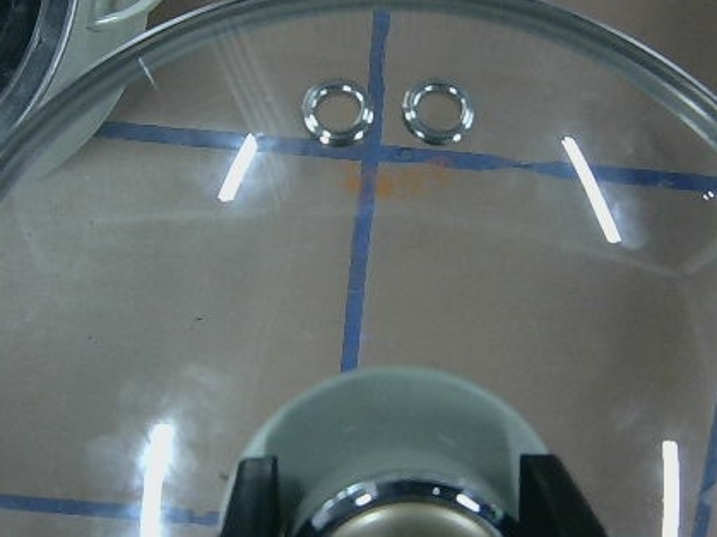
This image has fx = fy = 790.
* **the point at (557, 171) depth (from camera):** 0.461 m.
* **camera range to the point at (91, 484):** 0.497 m.
* **the point at (486, 495) distance from viewpoint:** 0.136 m.
* **est. distance the point at (486, 495) to the point at (557, 171):** 0.352 m.
* **direct distance the point at (146, 177)–the point at (339, 293):** 0.134 m.
